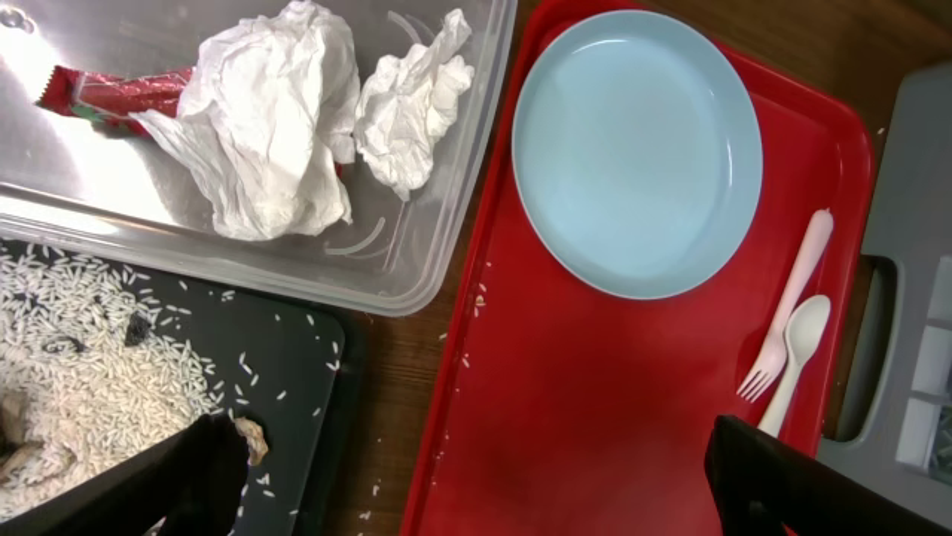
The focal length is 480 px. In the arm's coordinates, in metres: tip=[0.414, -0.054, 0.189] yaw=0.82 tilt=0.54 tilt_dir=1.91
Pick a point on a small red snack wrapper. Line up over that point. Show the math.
Small red snack wrapper: at (97, 97)
Where the gripper would land: (385, 331)
Error right in the image ≈ -0.138 m
Error up in the image ≈ 0.114 m
Image right, in the arm's axes = (cos(yaw), sin(yaw)) = (cos(0.82), sin(0.82)) = (0.682, 0.731)
Image up, in the arm's axes = (-sin(yaw), cos(yaw)) = (-0.731, 0.682)
Move = error right × image right + error up × image up = -0.138 × (0.682, 0.731) + 0.114 × (-0.731, 0.682) = (-0.177, -0.023) m
New position = tip + move = (0.414, -0.054) + (-0.177, -0.023) = (0.237, -0.077) m
Distance to move = √((-0.177)² + (-0.023)²) = 0.178 m
Lined up to begin with (within 0.02 m)? 0.178 ≥ 0.02, so no
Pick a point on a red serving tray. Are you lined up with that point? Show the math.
Red serving tray: at (589, 380)
Where the gripper would land: (385, 331)
Error right in the image ≈ 0.135 m
Error up in the image ≈ -0.035 m
Image right, in the arm's axes = (cos(yaw), sin(yaw)) = (cos(0.82), sin(0.82)) = (0.682, 0.731)
Image up, in the arm's axes = (-sin(yaw), cos(yaw)) = (-0.731, 0.682)
Move = error right × image right + error up × image up = 0.135 × (0.682, 0.731) + (-0.035) × (-0.731, 0.682) = (0.118, 0.075) m
New position = tip + move = (0.414, -0.054) + (0.118, 0.075) = (0.532, 0.021) m
Distance to move = √(0.118² + 0.075²) = 0.140 m
Lined up (within 0.02 m)? 0.140 ≥ 0.02, so no
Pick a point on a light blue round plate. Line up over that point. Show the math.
Light blue round plate: at (640, 158)
Where the gripper would land: (385, 331)
Error right in the image ≈ 0.169 m
Error up in the image ≈ 0.115 m
Image right, in the arm's axes = (cos(yaw), sin(yaw)) = (cos(0.82), sin(0.82)) = (0.682, 0.731)
Image up, in the arm's axes = (-sin(yaw), cos(yaw)) = (-0.731, 0.682)
Move = error right × image right + error up × image up = 0.169 × (0.682, 0.731) + 0.115 × (-0.731, 0.682) = (0.031, 0.202) m
New position = tip + move = (0.414, -0.054) + (0.031, 0.202) = (0.445, 0.148) m
Distance to move = √(0.031² + 0.202²) = 0.204 m
Lined up to begin with (within 0.02 m)? 0.204 ≥ 0.02, so no
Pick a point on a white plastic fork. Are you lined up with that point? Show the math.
White plastic fork: at (771, 358)
Where the gripper would land: (385, 331)
Error right in the image ≈ 0.278 m
Error up in the image ≈ -0.024 m
Image right, in the arm's axes = (cos(yaw), sin(yaw)) = (cos(0.82), sin(0.82)) = (0.682, 0.731)
Image up, in the arm's axes = (-sin(yaw), cos(yaw)) = (-0.731, 0.682)
Move = error right × image right + error up × image up = 0.278 × (0.682, 0.731) + (-0.024) × (-0.731, 0.682) = (0.207, 0.187) m
New position = tip + move = (0.414, -0.054) + (0.207, 0.187) = (0.621, 0.133) m
Distance to move = √(0.207² + 0.187²) = 0.279 m
Lined up (within 0.02 m)? 0.279 ≥ 0.02, so no
